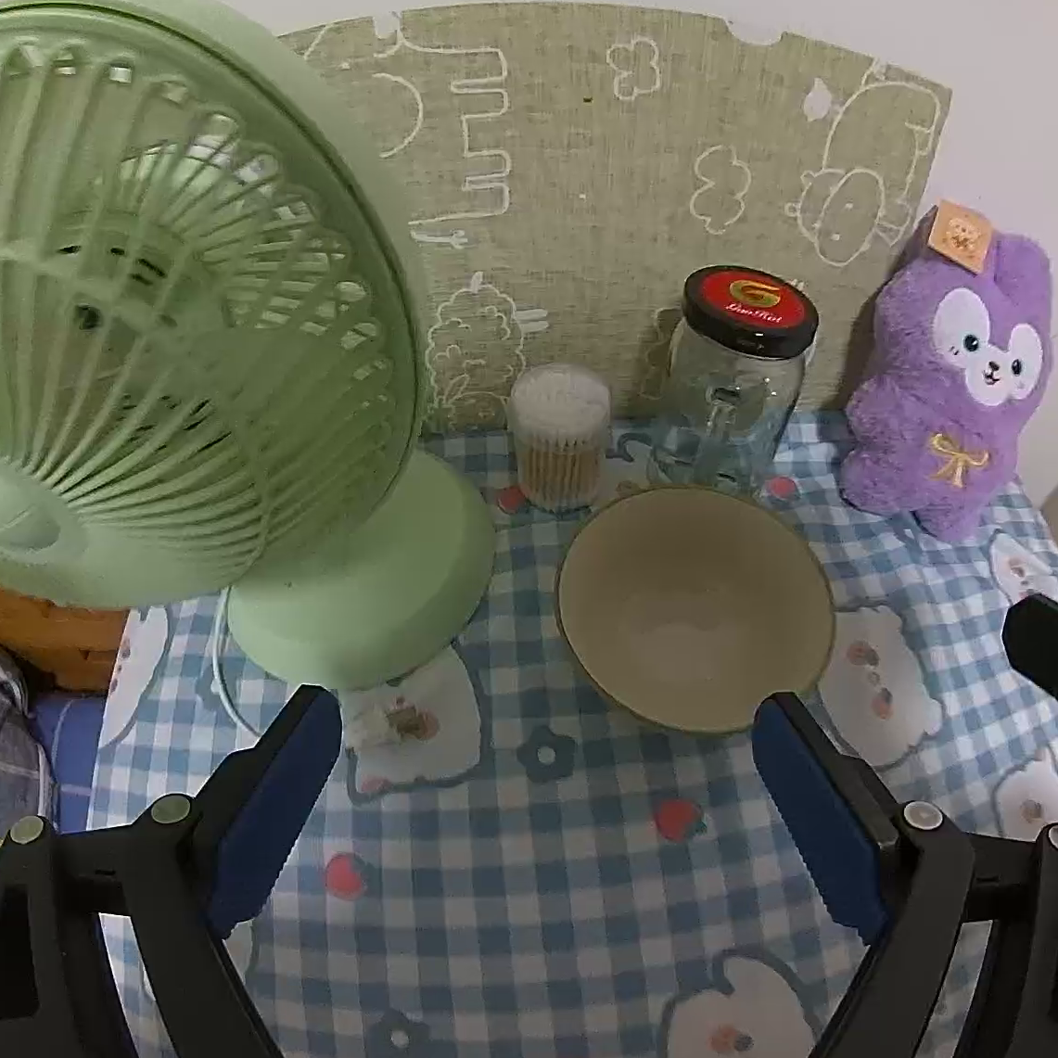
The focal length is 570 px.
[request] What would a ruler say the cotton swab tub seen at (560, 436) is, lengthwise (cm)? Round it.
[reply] 9
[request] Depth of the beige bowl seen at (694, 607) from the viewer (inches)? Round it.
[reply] 11
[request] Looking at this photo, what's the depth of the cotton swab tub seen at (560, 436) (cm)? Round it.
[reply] 30
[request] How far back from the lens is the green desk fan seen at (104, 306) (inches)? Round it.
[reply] 3
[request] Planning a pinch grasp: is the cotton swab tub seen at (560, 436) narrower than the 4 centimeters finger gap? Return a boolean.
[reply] False
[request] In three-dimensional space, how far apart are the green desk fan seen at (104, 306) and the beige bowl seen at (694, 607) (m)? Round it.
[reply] 0.27
